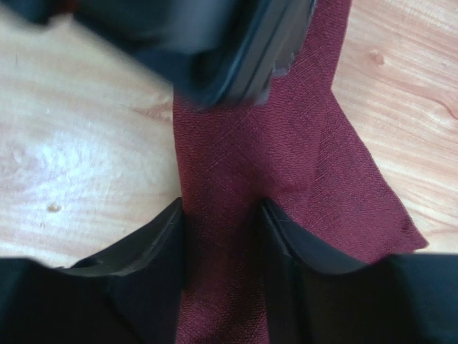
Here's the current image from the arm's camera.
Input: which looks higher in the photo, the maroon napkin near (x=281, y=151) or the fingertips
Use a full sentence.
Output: The maroon napkin near (x=281, y=151) is higher in the photo.
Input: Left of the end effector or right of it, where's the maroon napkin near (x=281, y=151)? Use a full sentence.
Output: Relative to my fingers, the maroon napkin near (x=281, y=151) is on my right.
